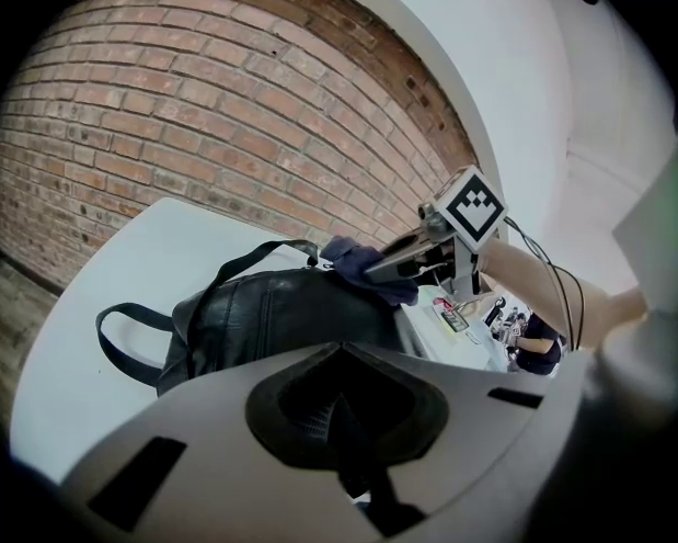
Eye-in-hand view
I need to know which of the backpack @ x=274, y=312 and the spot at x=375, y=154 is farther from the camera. The spot at x=375, y=154 is farther.
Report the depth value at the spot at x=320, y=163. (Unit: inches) It's roughly 16.1 in from the lens.
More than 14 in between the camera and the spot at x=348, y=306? No
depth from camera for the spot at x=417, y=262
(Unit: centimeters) About 18.8 cm from the camera.
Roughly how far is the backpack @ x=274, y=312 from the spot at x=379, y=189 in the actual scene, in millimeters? 511 mm
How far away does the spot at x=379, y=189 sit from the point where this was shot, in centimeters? Looks like 51.9 cm.
